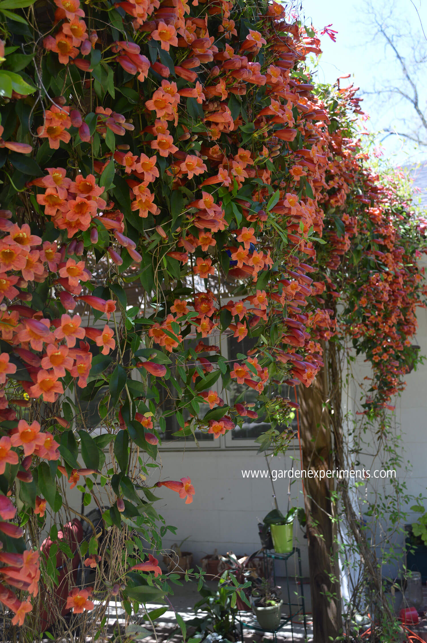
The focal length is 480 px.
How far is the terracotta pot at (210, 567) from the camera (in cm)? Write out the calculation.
Edge pixels: (210, 554), (210, 580)
Physical size ≈ 24.9 cm
Size in the image = 580 − 554 = 26 px
Distance = focal length × physical size / size in the image = 480 × 24.9 / 26 = 459.7 cm
